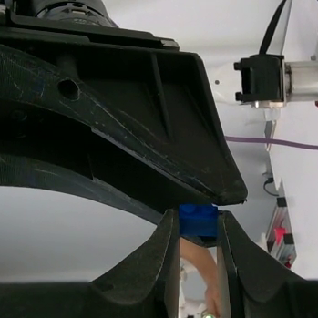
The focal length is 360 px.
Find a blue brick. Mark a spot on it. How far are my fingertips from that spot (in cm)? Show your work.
Where the fingertips would meet: pixel (200, 215), depth ≈ 14.9 cm
Blue brick: pixel (199, 221), depth ≈ 14.3 cm
Ahead = object depth - fingertip depth = 14.3 - 14.9 = -0.6 cm
Right of the fingertips ≈ 0.0 cm
Down from the fingertips ≈ 0.1 cm
Distance = √(ahead² + right² + down²) = √((-0.6)² + 0.0² + 0.1²) = 0.6 cm
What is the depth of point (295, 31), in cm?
79.8
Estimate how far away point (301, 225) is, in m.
0.862
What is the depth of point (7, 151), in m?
0.165
